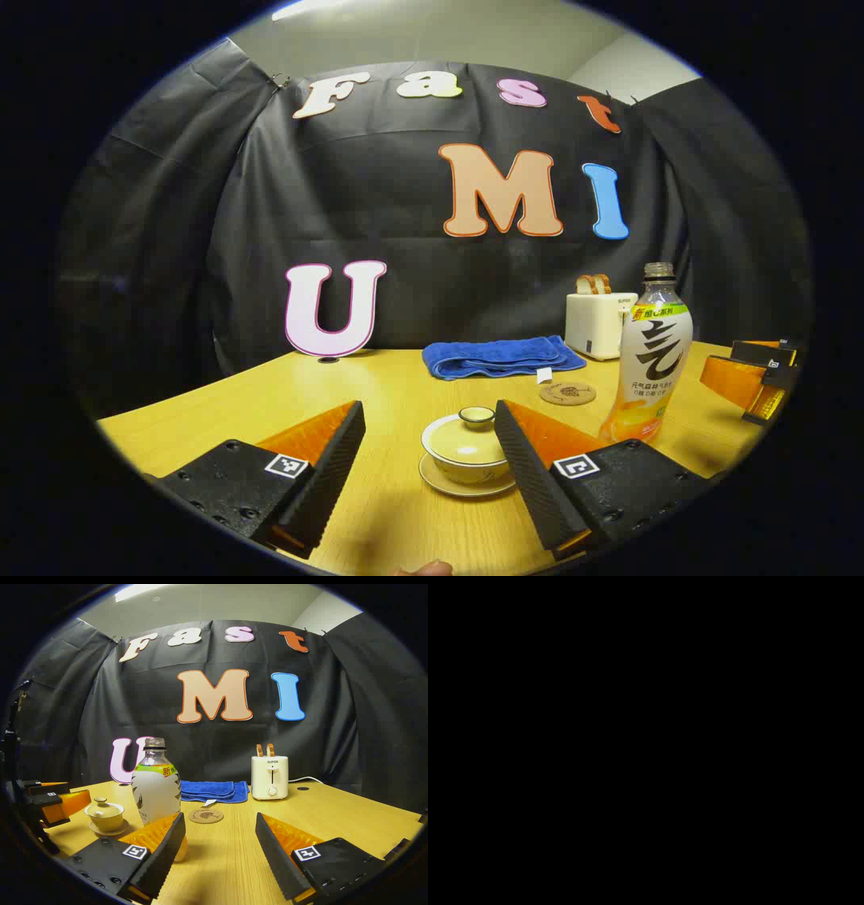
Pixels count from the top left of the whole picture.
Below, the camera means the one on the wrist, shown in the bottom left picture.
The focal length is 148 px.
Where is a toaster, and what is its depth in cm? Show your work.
Location: (270, 776)
Endpoints: (251, 772), (288, 772)
Span in pixels = 288 - 251 = 37 px
True span ≈ 12.4 cm
Distance = focal length * true span / span in pixels = 148 * 12.4 / 37 = 49.6 cm
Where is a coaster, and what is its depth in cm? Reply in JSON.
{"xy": [205, 815], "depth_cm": 37.0}
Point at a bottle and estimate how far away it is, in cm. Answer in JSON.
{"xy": [156, 784], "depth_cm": 14.3}
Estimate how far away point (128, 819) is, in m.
0.293
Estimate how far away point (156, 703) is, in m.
0.720
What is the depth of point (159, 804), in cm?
14.2
